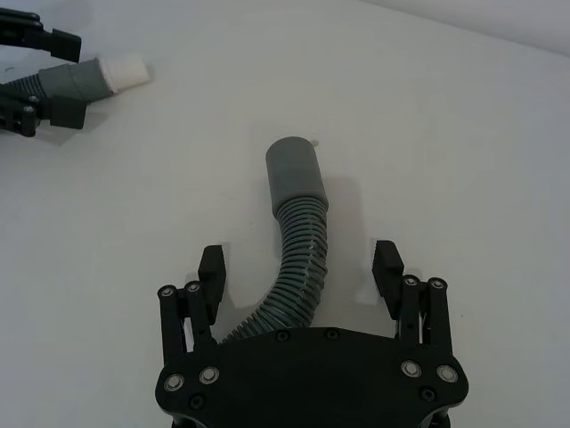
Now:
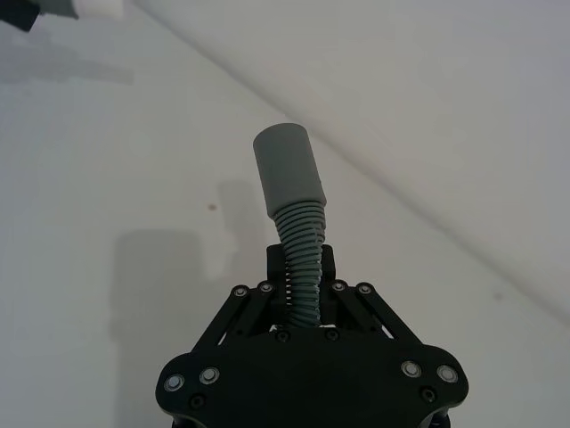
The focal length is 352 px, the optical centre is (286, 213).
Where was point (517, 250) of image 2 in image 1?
out of view
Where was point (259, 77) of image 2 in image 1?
out of view
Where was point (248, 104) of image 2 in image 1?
[308, 24]
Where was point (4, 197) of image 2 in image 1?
[88, 193]
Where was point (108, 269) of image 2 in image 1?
[193, 245]
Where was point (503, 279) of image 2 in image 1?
out of view
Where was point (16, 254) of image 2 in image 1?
[108, 246]
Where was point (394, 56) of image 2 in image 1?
out of view
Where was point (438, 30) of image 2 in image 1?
out of view
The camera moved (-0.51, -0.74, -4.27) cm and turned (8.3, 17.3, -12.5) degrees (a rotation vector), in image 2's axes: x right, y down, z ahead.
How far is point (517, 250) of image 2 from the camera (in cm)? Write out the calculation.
Same point in image 1: out of view, so can't triangulate
Depth by eye ≈ 34.9 cm
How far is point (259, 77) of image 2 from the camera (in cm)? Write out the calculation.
Same point in image 1: out of view, so can't triangulate
Depth by eye ≈ 42.9 cm
